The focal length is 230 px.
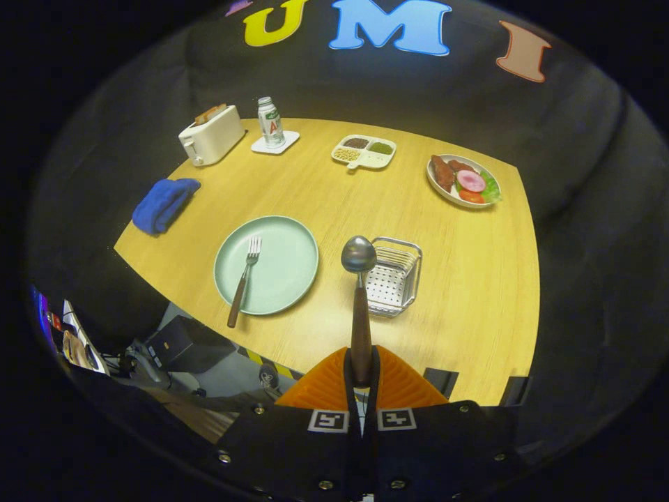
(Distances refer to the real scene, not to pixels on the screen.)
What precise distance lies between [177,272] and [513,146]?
0.991m

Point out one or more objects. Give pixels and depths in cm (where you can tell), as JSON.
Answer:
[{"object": "spoon", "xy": [359, 293]}, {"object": "divided snack tray", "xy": [364, 150], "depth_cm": 56.2}, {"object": "white toaster", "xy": [211, 134], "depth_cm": 53.3}, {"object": "pale green plate", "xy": [266, 264], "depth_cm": 41.4}, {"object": "bottle", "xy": [270, 123], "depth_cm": 54.2}, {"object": "wire cutlery holder", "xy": [397, 277]}]

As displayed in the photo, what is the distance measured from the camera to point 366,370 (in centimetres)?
11.3

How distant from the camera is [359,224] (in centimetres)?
45.0

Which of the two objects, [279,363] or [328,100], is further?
[328,100]

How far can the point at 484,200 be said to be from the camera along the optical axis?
1.399ft

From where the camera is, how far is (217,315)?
371 mm

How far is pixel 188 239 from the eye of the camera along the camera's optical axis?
0.470m

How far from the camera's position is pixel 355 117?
664mm

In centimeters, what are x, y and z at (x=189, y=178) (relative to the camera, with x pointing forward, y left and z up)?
(56.5, 44.9, 25.5)

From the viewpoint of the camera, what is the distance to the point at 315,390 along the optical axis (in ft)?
0.282

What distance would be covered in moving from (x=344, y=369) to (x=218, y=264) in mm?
372

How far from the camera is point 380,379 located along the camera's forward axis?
3.64 inches

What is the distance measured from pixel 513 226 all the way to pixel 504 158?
1.099ft

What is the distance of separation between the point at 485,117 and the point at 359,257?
0.638 m

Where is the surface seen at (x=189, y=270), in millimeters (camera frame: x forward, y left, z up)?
(426, 318, -43)

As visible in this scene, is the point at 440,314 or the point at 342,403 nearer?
the point at 342,403

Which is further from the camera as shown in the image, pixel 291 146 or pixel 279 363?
pixel 291 146
